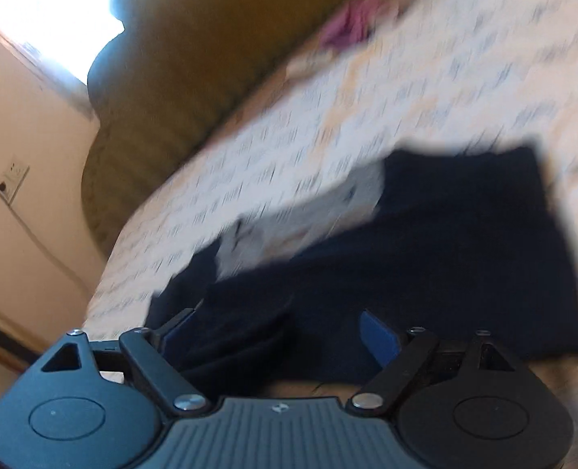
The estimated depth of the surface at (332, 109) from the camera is 38.1 centimetres.
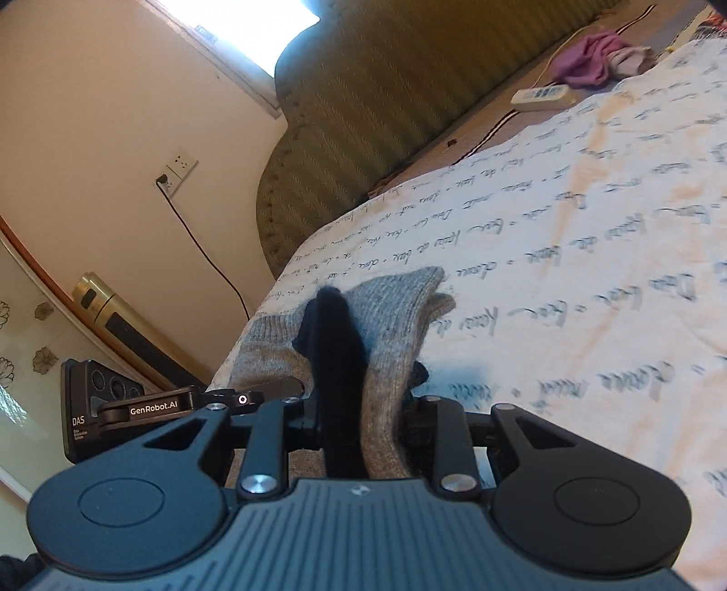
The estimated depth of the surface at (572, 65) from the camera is 50.3 centimetres.
